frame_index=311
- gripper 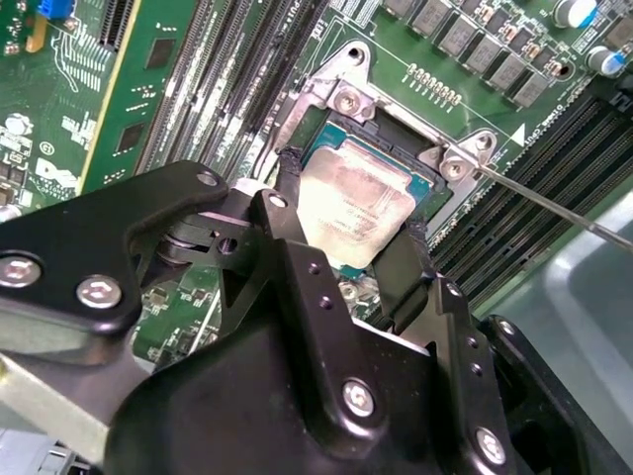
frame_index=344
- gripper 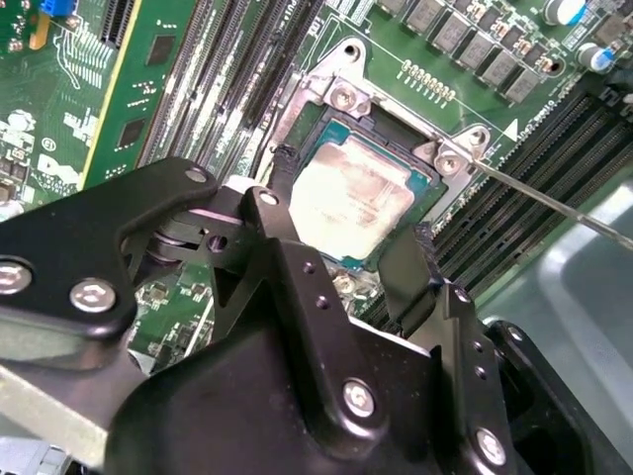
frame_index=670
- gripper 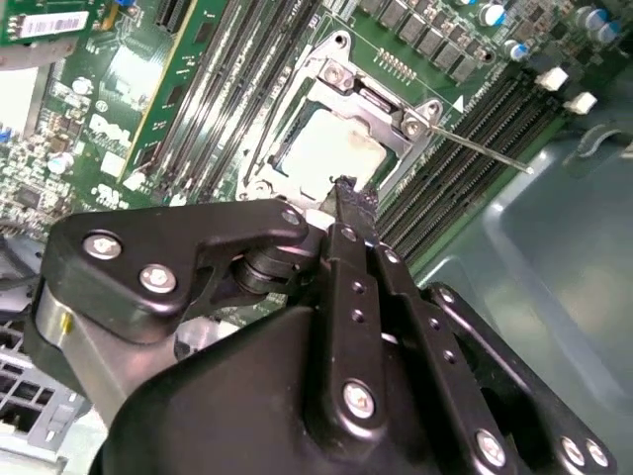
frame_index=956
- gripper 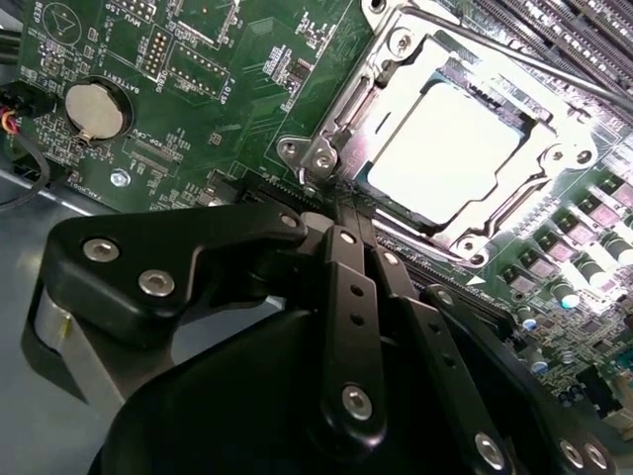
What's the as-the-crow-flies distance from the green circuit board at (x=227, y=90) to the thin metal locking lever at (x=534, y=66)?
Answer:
4 in.
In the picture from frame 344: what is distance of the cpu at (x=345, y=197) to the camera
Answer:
6 in.
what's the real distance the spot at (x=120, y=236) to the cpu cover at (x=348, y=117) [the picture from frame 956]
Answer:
3 in.
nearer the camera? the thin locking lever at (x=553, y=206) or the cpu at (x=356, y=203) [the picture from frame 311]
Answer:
The thin locking lever.
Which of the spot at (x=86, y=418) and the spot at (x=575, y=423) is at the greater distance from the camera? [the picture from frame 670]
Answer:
The spot at (x=86, y=418).
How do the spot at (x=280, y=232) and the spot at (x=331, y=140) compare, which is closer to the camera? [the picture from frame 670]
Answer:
The spot at (x=280, y=232).
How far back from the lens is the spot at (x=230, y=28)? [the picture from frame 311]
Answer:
5 in.
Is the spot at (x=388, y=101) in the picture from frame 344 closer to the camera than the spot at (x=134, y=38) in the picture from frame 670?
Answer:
Yes.
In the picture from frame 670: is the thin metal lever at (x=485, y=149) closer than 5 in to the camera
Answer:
No.
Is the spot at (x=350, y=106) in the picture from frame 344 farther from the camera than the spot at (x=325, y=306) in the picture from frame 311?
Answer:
Yes.
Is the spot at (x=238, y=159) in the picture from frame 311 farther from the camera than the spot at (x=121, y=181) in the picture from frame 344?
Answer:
Yes.
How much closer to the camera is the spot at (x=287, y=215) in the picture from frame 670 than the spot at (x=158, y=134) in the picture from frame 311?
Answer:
1 in.
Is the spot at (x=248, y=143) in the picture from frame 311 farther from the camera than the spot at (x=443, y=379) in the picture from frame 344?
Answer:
Yes.
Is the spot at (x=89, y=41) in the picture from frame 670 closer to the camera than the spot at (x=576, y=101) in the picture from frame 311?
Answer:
No.
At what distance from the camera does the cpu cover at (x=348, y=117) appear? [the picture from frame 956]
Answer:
5 in.
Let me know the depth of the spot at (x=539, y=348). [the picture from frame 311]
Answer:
6 in.
